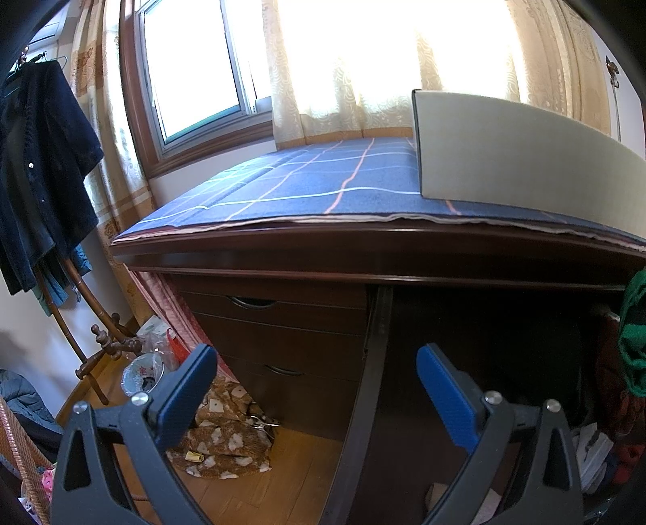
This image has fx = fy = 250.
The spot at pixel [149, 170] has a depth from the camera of 37 in.
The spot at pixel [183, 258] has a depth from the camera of 9 in.
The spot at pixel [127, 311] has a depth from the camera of 46 in.
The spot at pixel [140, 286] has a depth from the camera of 14 in.
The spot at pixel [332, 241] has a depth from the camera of 7 in.
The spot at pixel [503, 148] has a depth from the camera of 5 in.
